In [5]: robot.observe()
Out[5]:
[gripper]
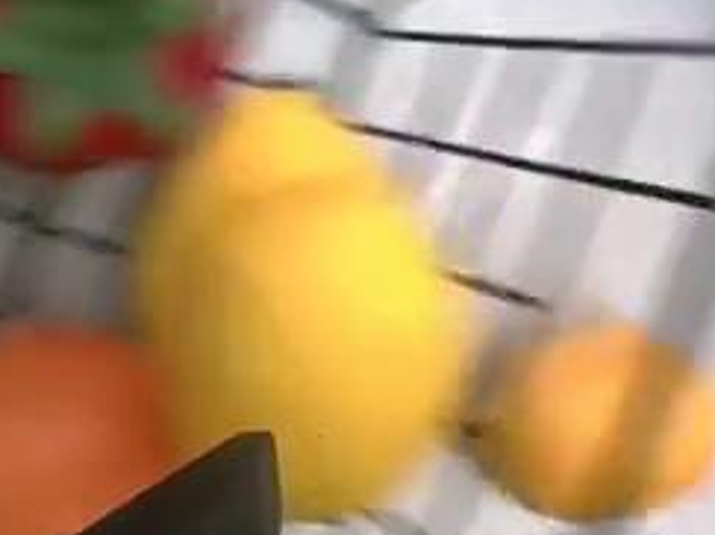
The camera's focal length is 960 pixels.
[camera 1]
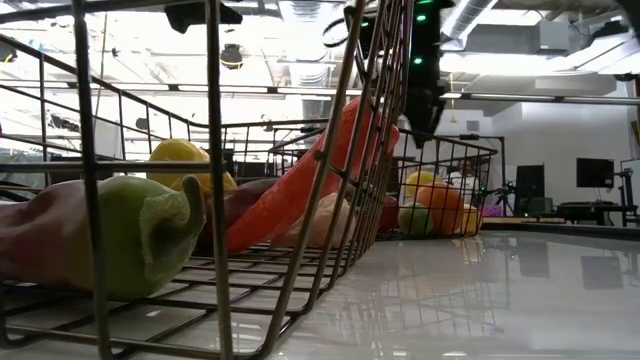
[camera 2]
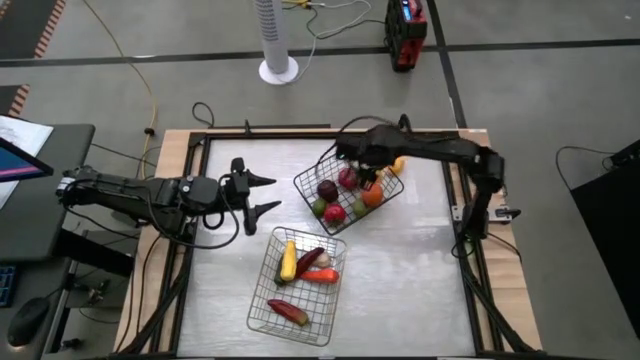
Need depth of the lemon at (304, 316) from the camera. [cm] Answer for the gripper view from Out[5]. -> 17.3 cm.
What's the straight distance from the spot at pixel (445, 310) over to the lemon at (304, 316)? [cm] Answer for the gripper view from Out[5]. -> 3.1 cm.
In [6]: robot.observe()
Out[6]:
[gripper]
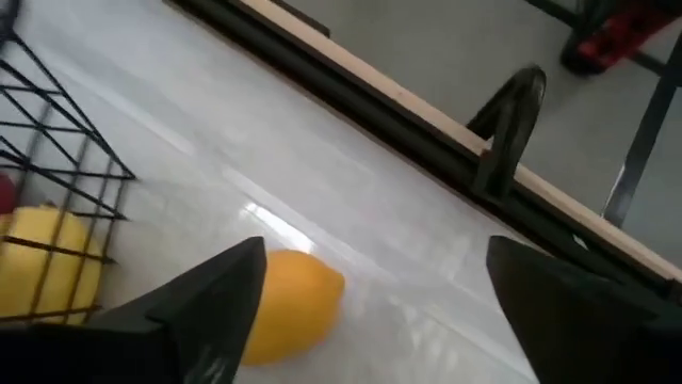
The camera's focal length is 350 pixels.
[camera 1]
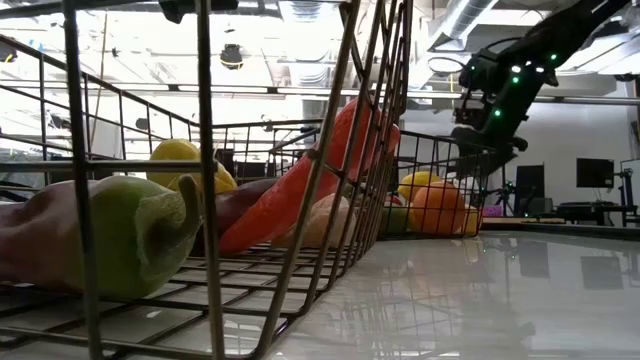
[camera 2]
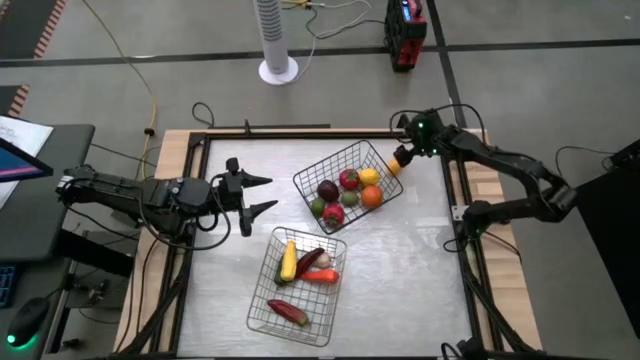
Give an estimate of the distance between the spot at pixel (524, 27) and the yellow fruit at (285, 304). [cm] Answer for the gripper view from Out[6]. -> 161.9 cm.
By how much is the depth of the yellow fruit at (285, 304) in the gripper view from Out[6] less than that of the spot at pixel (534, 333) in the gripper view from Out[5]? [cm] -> 11.4 cm.
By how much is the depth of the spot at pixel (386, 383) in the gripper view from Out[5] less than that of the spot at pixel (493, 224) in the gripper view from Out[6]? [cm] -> 4.9 cm.
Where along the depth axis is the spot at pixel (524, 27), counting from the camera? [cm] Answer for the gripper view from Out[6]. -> 139.4 cm.
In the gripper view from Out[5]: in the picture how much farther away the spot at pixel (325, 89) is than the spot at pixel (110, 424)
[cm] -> 7.1 cm.
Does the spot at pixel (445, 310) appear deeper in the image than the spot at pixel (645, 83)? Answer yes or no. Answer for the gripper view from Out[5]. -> No.
